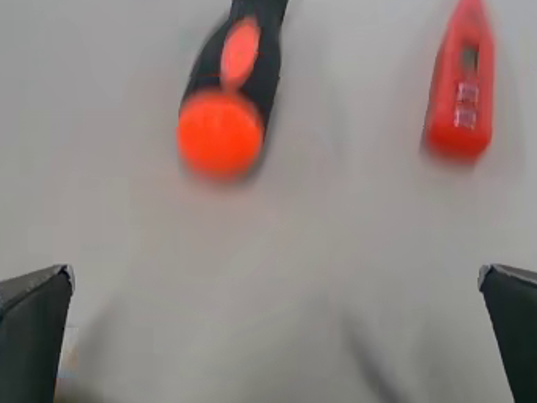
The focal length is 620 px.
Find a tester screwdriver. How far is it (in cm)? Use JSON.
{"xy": [462, 82], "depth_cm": 19.1}
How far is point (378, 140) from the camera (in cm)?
18.3
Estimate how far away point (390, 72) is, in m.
0.203
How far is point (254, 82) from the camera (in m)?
0.174
